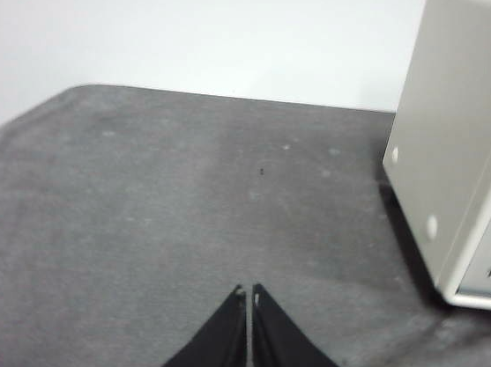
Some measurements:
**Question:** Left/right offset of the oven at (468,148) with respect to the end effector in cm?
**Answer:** right by 13.9

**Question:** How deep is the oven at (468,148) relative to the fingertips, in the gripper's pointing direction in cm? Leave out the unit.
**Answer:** 14.8

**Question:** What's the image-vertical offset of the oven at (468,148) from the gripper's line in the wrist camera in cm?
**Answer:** up by 1.3

